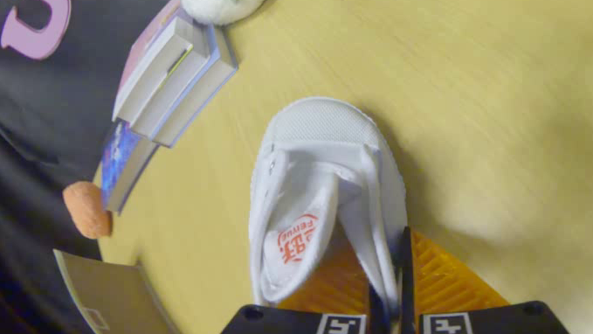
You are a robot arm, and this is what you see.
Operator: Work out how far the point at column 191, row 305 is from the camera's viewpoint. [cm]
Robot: 30.0 centimeters
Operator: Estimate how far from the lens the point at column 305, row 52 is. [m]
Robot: 0.279 meters
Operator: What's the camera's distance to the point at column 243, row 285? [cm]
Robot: 25.2 centimeters
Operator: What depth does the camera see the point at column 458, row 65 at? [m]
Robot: 0.178 meters
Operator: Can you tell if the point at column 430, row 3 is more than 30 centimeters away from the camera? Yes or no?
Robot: no
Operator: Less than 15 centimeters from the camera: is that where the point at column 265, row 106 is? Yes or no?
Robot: no
